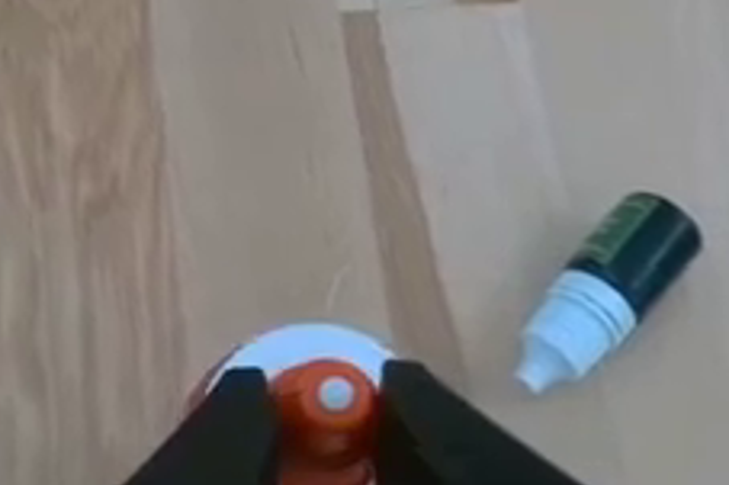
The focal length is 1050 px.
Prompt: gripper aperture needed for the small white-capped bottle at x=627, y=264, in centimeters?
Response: 1.7

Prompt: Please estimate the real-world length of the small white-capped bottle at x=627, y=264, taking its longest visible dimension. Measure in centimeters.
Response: 4.8

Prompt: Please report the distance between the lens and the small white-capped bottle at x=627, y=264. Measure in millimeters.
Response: 208

